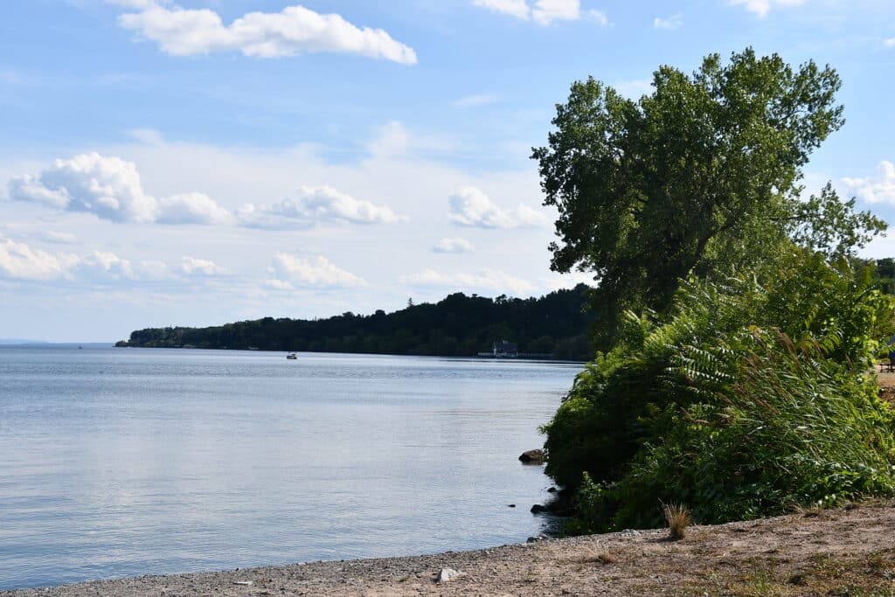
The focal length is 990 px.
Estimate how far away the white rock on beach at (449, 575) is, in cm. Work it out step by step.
Edge pixels: (437, 581), (464, 572)
Physical size ~ 28.7 cm
Size in the image = sqrt((464 - 437)**2 + (581 - 572)**2) = 28 px
Distance from the camera = focal length * physical size / size in the image = 990 * 28.7 / 28 = 1014.8 cm
